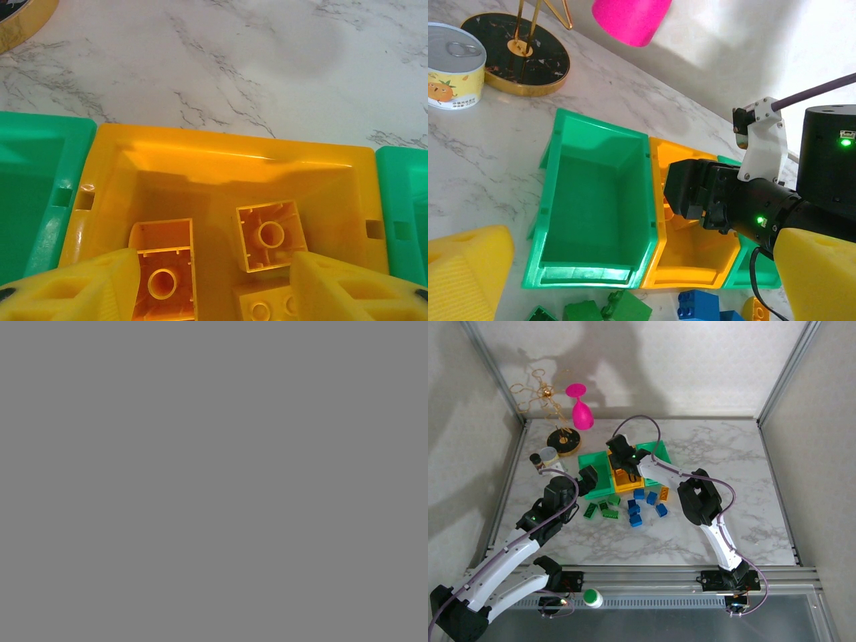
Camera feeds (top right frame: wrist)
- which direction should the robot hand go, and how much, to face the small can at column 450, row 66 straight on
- Left 209 mm / up 22 mm.
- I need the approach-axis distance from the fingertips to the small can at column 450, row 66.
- Roughly 219 mm.
